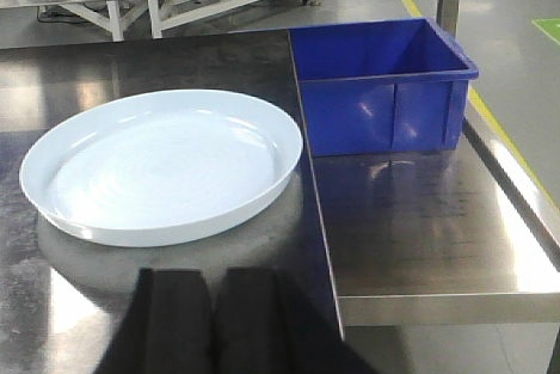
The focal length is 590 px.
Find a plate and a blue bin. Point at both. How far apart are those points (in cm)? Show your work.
Plate: at (171, 166), depth ~ 40.0 cm
Blue bin: at (383, 85), depth ~ 110.4 cm
Offset in the image plane ~ 37.3 cm
Depth offset = 110.4 - 40.0 = 70.4 cm
Total distance = sqrt(offset in the image plane**2 + depth offset**2) = sqrt(37.3**2 + 70.4**2) = 79.7 cm
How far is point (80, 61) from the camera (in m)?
0.603
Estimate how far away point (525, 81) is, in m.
2.095
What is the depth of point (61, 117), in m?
0.492
